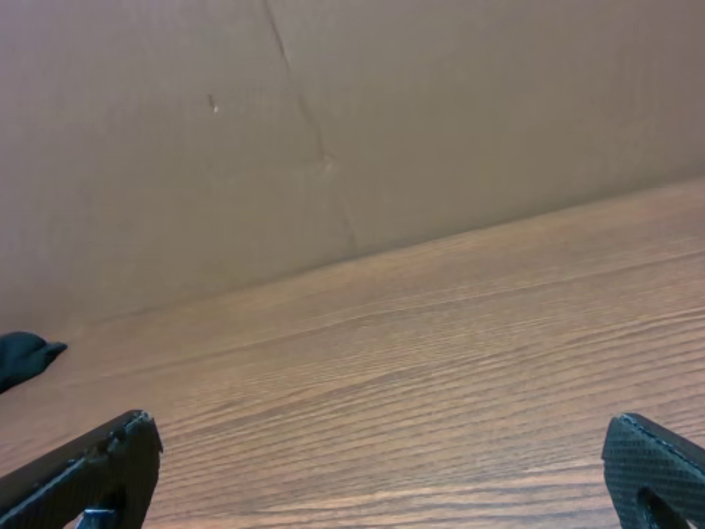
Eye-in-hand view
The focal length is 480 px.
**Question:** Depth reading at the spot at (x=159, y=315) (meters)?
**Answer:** 0.698 m

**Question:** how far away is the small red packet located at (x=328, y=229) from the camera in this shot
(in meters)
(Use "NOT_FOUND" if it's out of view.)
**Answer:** NOT_FOUND

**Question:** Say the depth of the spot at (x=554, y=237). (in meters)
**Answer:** 0.528 m

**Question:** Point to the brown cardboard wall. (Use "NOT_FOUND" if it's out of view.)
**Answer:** (x=357, y=134)

